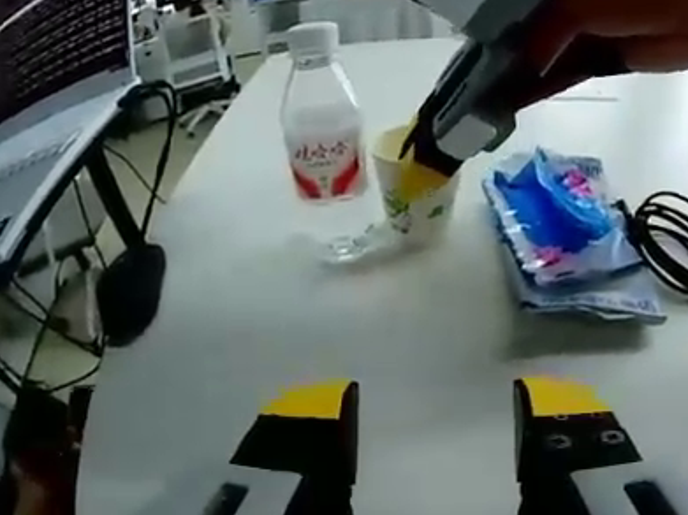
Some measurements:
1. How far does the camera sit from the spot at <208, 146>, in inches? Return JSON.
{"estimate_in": 20.4}
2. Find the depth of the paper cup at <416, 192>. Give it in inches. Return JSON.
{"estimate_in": 9.2}
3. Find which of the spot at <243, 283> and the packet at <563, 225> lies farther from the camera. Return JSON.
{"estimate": "spot at <243, 283>"}
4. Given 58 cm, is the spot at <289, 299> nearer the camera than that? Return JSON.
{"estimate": true}
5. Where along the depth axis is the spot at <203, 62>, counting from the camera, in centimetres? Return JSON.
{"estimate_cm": 238.4}
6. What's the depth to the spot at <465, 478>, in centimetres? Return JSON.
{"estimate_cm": 16.2}
